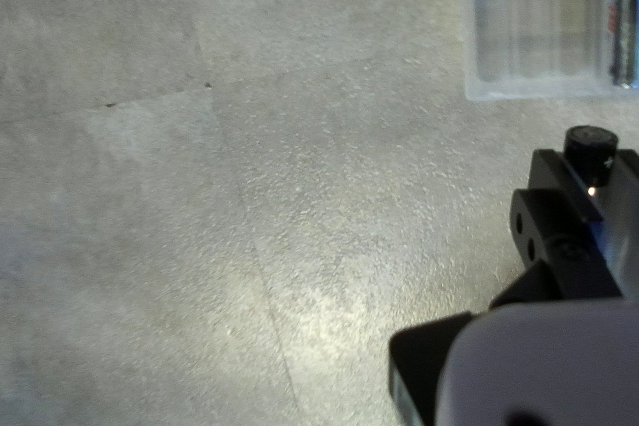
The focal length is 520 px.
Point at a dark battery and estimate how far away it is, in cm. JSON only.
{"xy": [591, 149], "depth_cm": 14.6}
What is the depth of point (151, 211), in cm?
26.7
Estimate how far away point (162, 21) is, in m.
0.24
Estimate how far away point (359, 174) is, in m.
0.24
